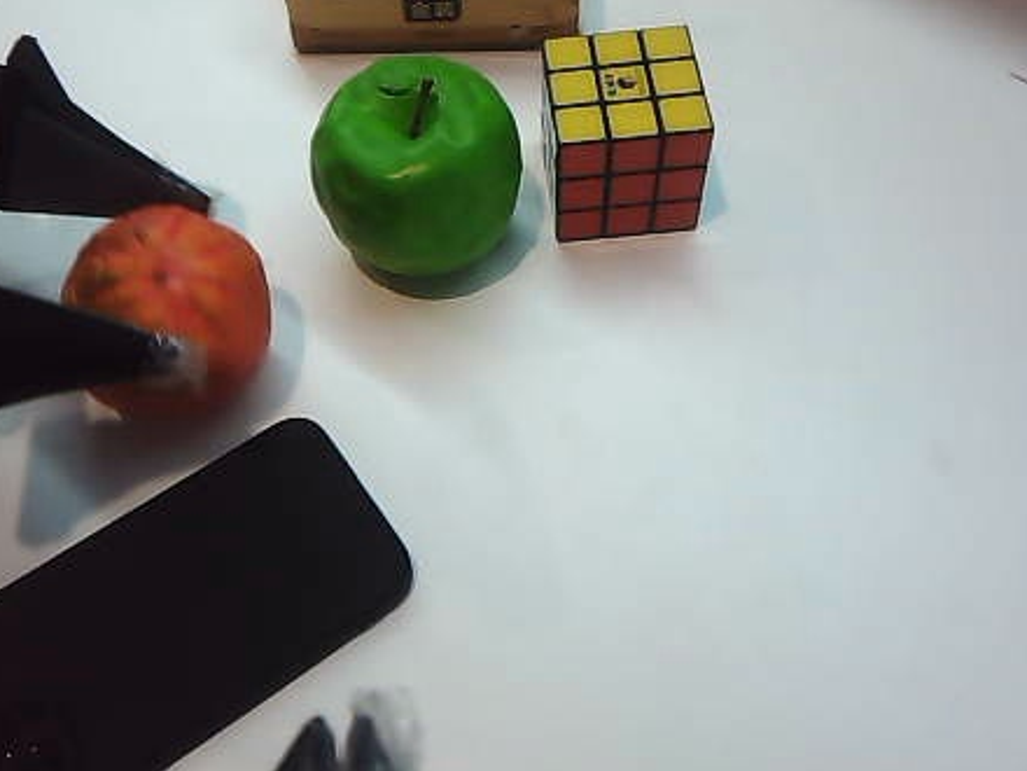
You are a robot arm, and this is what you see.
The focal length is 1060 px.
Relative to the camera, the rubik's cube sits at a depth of 39cm.
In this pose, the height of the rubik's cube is 6cm.
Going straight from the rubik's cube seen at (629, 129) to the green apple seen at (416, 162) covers 8cm.
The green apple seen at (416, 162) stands 7cm high.
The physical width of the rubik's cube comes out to 6cm.
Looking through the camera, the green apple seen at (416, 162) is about 37cm away.
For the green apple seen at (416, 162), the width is 8cm.
